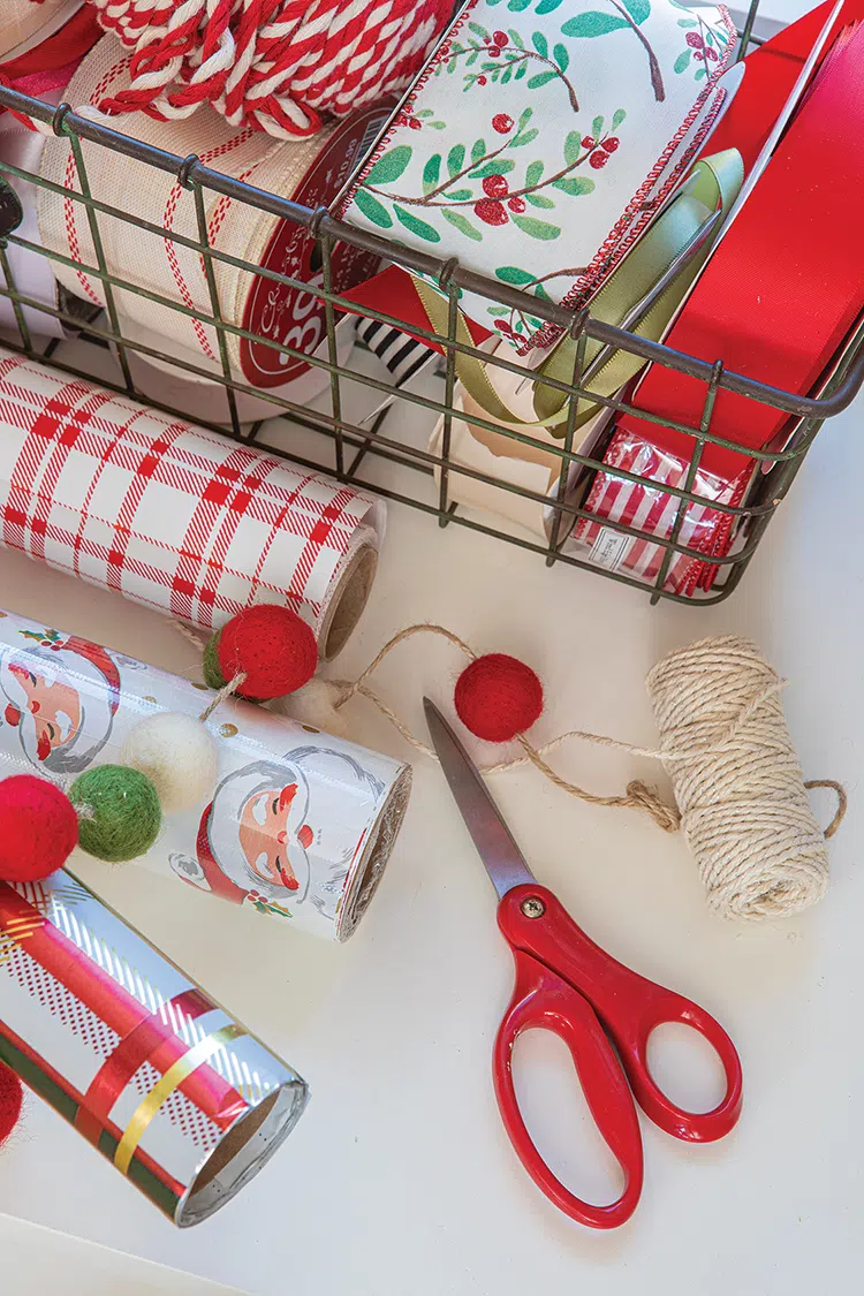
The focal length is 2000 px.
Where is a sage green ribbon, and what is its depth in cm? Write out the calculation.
Location: (616, 300)
Edge pixels: (487, 414), (741, 183)
Size in the image = √((741 - 487)² + (414 - 183)²) = 343 px
Actual size ≈ 12.4 cm
Depth = focal length × actual size / size in the image = 2000 × 12.4 / 343 = 72.3 cm
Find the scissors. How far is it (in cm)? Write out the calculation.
Location: (580, 1008)
Edge pixels: (427, 702), (637, 1199)
Size in the image = √((637 - 427)² + (1199 - 702)²) = 540 px
Actual size ≈ 19.7 cm
Depth = focal length × actual size / size in the image = 2000 × 19.7 / 540 = 73.0 cm
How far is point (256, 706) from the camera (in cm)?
74.7
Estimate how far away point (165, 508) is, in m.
0.775
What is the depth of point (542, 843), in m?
0.772
